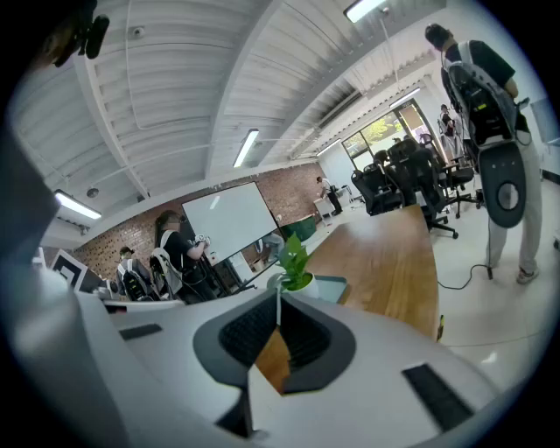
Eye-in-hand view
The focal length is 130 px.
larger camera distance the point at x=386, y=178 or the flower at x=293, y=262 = the point at x=386, y=178
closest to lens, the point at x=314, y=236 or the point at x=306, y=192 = the point at x=314, y=236
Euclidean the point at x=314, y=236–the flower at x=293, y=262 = 3.54 m
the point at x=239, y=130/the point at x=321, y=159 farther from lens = the point at x=321, y=159
